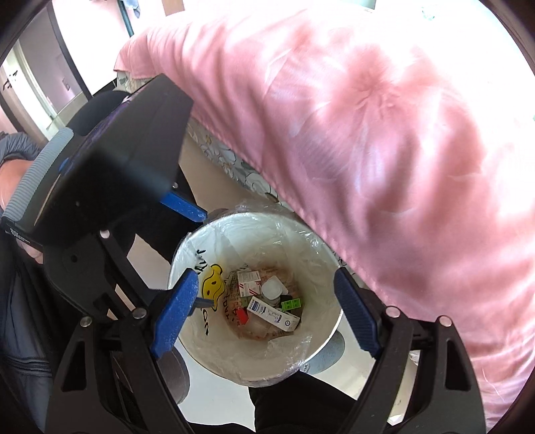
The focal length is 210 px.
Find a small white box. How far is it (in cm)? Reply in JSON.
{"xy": [249, 283], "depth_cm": 48.4}
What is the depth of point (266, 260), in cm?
46.6
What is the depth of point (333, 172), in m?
0.130
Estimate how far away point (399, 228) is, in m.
0.108
